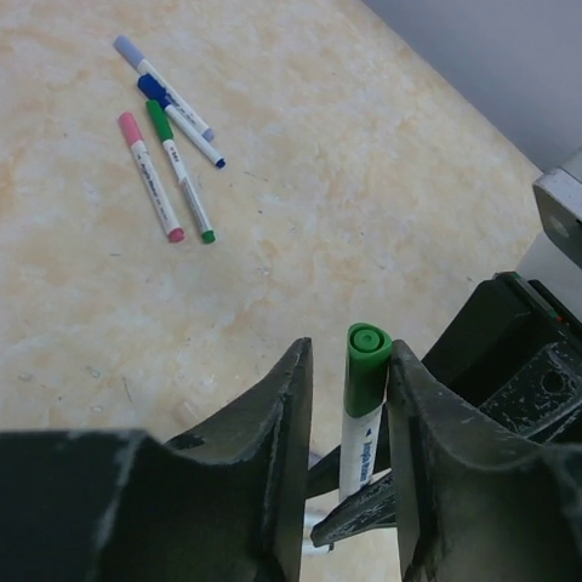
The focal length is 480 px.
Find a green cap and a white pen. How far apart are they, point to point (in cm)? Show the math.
Green cap: pixel (157, 114), depth: about 41.5 cm
White pen: pixel (149, 85), depth: about 42.1 cm
Offset across the image: about 3.0 cm
Depth offset = 42.1 - 41.5 = 0.6 cm
Distance = sqrt(offset across the image^2 + depth offset^2) = sqrt(3.0^2 + 0.6^2) = 3.1 cm
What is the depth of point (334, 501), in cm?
36.6
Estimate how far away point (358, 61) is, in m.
0.600
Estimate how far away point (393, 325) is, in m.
0.462
